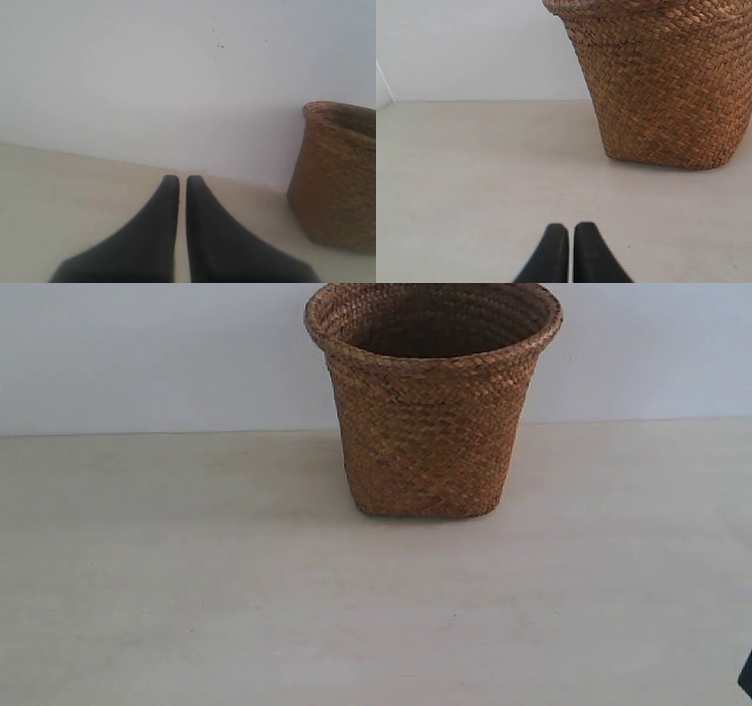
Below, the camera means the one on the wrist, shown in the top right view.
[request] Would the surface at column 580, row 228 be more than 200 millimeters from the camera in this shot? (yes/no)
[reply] no
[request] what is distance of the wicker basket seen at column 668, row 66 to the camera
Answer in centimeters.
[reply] 43.3 centimeters
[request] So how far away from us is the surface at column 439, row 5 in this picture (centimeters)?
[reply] 85.7 centimeters
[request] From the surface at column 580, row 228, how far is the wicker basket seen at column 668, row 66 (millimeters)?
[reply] 350 millimeters
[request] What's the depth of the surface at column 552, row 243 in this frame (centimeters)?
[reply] 10.1 centimeters
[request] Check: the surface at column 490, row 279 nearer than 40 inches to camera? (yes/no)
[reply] yes
